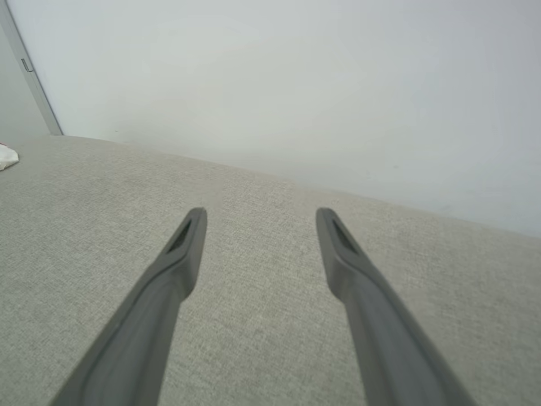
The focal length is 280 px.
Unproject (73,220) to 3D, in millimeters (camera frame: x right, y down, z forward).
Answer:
(-200, 17, 265)

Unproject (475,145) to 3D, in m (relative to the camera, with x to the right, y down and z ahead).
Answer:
(0.288, -0.081, 0.389)

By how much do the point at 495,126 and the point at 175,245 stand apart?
44.9cm

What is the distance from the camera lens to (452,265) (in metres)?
0.224

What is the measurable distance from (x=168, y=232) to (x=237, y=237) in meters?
0.065

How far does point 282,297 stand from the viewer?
19.4 centimetres

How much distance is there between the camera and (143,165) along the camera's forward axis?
38.4cm

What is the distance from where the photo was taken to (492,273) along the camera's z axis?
0.218 m

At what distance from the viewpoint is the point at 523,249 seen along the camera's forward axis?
24.6 cm

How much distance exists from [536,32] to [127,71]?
693 millimetres

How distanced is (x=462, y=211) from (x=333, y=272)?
45.7 centimetres

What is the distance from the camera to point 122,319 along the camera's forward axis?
0.204ft

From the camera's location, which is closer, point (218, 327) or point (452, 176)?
point (218, 327)

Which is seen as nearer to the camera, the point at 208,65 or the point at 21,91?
the point at 208,65

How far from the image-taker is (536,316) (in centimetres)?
18.5

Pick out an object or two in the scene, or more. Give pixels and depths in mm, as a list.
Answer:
- pale wall [292, 84]: 452 mm

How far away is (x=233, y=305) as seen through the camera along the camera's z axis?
0.188m

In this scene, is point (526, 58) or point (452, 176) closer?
point (526, 58)
